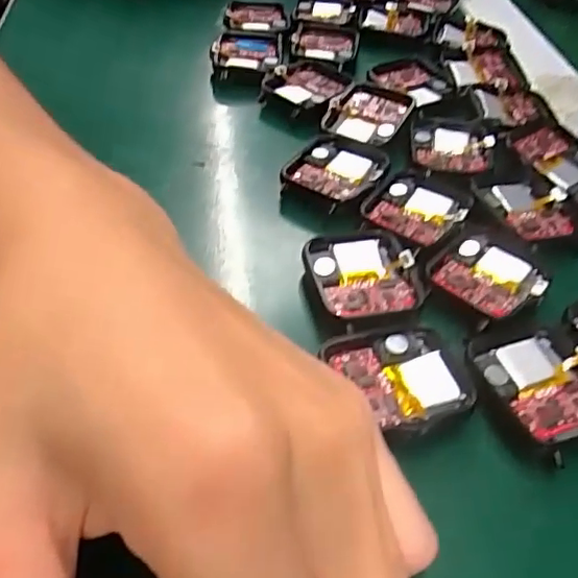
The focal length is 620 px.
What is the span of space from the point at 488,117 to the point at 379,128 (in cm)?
5.9

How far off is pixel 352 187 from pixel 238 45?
0.449 feet

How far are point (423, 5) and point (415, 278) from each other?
0.827 ft

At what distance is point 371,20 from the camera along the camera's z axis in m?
0.375

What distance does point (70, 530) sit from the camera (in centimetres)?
11.6

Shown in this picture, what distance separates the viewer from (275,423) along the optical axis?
3.94 inches

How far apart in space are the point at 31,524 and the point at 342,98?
9.72 inches

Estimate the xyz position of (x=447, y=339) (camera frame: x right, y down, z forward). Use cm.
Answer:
(5.2, 1.7, 20.3)

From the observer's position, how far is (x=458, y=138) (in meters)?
0.290

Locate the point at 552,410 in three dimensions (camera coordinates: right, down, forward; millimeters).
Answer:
(80, 37, 187)

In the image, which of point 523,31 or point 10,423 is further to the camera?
point 523,31

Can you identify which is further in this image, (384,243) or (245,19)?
(245,19)

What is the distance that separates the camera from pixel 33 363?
0.412 ft

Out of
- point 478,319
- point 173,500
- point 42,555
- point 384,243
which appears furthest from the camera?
point 384,243

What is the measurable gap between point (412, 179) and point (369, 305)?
75mm

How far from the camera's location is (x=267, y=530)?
9.2 cm

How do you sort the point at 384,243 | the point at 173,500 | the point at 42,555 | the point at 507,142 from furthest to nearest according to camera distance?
the point at 507,142 > the point at 384,243 > the point at 42,555 > the point at 173,500

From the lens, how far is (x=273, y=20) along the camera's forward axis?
0.368 m

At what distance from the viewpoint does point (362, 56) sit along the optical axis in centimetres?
34.2

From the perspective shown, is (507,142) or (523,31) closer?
(507,142)

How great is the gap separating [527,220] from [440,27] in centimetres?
17.7

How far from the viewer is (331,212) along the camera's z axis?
250mm

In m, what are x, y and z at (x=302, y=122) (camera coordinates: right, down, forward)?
(0.006, -0.080, 0.295)
